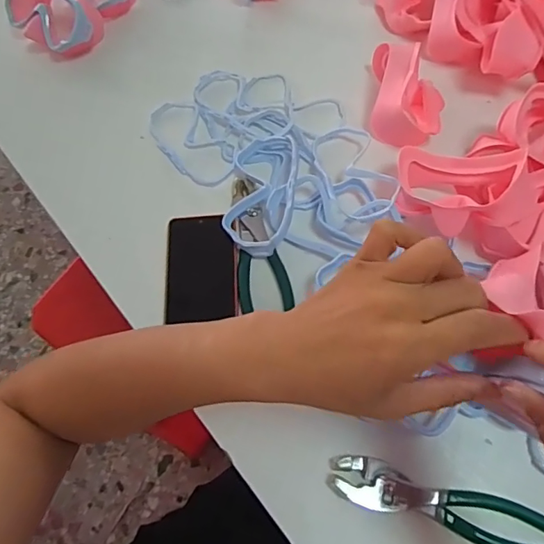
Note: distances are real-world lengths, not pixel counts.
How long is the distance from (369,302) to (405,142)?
376mm

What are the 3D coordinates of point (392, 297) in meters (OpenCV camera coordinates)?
(0.060, 0.012, 0.244)

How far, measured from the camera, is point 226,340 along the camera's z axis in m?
0.289

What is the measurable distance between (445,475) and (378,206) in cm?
26.7

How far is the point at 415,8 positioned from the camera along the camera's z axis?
647 mm

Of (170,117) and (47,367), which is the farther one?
(170,117)

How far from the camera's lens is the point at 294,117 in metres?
0.598

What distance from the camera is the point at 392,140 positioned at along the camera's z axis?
0.560 m

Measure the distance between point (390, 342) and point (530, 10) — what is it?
508 mm

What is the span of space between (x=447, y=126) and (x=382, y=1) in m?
0.208

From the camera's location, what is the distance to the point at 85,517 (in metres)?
1.188

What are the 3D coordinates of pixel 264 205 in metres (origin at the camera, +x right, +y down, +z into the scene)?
(-0.009, -0.078, 0.548)

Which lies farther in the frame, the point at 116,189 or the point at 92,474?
the point at 92,474

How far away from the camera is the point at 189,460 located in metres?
1.215

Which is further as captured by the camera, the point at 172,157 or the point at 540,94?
the point at 172,157

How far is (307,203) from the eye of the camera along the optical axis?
56.0 cm

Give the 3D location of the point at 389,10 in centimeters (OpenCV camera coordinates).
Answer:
(16.8, -37.3, 65.1)

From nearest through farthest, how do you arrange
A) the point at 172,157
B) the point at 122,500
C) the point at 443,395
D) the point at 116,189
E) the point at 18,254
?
1. the point at 443,395
2. the point at 172,157
3. the point at 116,189
4. the point at 122,500
5. the point at 18,254

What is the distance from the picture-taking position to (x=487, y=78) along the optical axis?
607 mm

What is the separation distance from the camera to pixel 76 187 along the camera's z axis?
775 millimetres

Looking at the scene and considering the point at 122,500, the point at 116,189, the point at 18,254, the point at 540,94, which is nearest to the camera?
the point at 540,94

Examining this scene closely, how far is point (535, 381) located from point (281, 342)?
125 mm

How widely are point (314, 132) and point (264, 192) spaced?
117 millimetres
